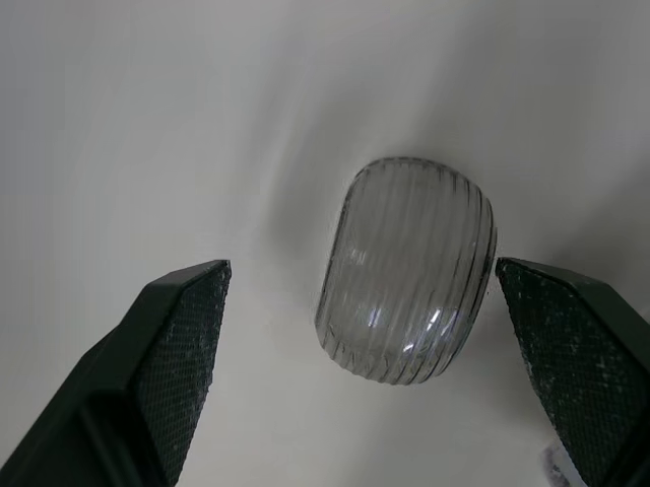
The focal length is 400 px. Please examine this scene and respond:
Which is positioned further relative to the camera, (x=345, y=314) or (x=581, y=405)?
(x=345, y=314)

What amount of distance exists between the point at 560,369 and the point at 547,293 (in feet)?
0.048

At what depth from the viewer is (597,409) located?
0.064 metres

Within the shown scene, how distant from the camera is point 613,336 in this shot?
0.062m

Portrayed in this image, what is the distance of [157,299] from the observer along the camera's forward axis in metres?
0.069

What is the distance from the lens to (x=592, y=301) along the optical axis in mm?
69

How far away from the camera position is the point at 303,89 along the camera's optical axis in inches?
4.45

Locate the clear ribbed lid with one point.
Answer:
(408, 270)

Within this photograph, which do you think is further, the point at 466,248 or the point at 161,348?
the point at 466,248

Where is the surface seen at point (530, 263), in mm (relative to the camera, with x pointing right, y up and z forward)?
(47, -5, 93)

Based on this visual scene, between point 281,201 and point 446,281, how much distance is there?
2.28 inches

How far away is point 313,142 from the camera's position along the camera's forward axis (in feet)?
0.382

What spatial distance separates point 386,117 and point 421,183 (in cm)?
3.0

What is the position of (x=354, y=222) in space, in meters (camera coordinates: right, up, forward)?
(0.006, 0.004, 0.093)

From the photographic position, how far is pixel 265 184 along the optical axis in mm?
124

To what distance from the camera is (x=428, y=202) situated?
0.090 m
